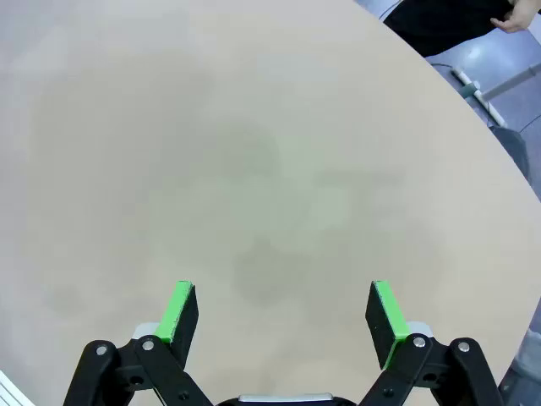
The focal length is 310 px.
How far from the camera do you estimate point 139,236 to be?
245mm

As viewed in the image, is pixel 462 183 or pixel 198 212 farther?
pixel 462 183

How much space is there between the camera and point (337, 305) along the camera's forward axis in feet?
0.879

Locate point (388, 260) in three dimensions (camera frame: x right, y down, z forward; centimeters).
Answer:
(11.4, 5.0, 28.2)

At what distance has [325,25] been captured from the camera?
304mm

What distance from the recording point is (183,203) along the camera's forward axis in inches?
10.05

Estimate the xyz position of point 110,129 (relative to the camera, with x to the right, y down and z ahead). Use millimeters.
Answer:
(-150, -73, 250)

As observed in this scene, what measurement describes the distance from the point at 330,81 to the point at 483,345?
1.208 ft

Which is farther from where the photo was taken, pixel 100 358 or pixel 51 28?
pixel 51 28

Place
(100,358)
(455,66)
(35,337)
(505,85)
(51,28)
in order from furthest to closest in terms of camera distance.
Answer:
(455,66), (505,85), (51,28), (35,337), (100,358)

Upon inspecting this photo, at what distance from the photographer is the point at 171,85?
26.5cm

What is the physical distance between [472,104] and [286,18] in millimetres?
1705

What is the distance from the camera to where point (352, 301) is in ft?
0.888

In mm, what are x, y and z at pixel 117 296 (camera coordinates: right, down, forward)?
(-134, 76, 235)

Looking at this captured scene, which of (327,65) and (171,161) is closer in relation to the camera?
(171,161)

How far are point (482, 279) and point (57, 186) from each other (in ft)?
1.546

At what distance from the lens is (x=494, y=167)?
1.076 feet

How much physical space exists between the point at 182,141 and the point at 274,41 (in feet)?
0.478

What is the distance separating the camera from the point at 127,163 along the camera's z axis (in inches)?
9.85

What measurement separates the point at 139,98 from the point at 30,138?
12.5cm

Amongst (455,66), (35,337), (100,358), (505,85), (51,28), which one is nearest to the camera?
(100,358)

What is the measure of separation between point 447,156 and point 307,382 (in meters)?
0.286

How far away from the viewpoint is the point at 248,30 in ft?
0.938
